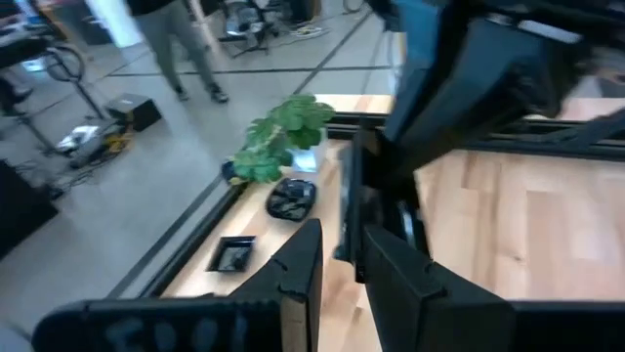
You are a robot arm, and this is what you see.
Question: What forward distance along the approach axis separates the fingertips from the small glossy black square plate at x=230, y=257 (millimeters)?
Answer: 303 millimeters

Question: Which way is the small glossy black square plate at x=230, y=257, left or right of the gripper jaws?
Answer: Left

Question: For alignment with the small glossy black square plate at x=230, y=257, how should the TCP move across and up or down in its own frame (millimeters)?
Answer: Left by 136 millimeters / down by 213 millimeters

